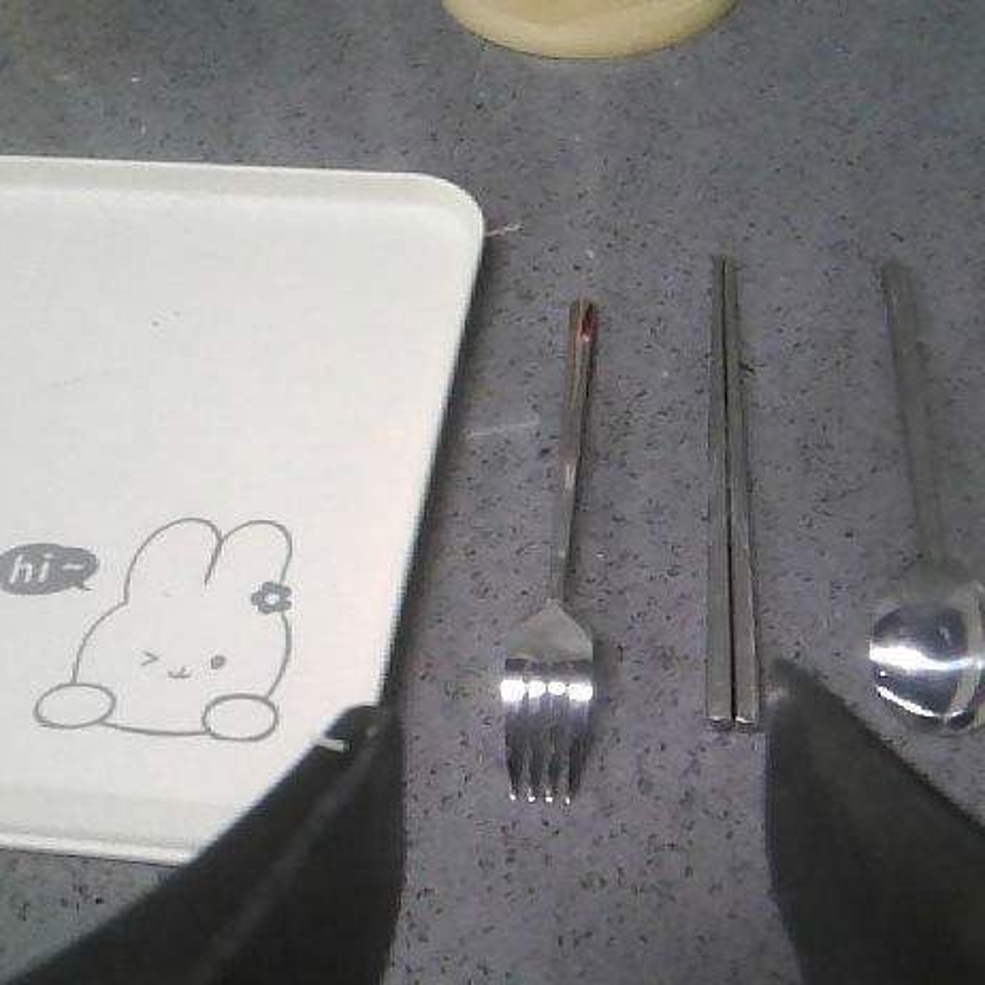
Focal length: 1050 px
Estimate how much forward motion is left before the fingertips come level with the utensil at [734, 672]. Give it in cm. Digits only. 15.6
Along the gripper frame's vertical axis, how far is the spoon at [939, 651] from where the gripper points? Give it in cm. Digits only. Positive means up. -7.4
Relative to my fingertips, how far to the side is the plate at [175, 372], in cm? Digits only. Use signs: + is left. +14.1
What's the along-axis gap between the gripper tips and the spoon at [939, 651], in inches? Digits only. 6.3
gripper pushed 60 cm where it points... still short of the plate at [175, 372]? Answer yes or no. No
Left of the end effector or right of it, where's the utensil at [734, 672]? right
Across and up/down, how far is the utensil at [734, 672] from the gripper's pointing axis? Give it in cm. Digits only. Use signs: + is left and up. -4.1, -7.9
